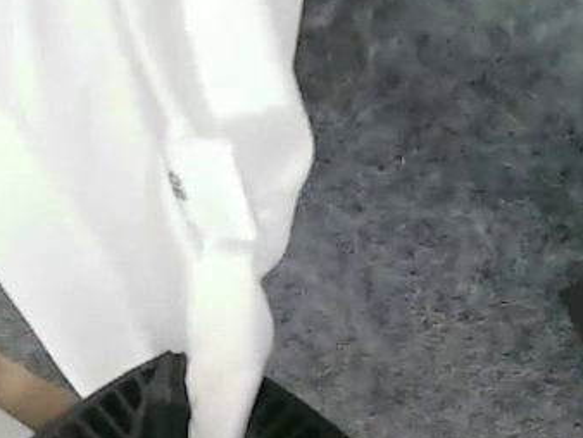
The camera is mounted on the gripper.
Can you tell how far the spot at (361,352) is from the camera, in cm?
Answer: 20.6 cm
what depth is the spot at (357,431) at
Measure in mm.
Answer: 221 mm
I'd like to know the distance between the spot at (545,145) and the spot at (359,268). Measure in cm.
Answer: 5.1 cm
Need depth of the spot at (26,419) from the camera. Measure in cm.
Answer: 22.7 cm
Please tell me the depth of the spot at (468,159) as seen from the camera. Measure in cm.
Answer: 17.7 cm
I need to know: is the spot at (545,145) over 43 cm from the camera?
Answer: no
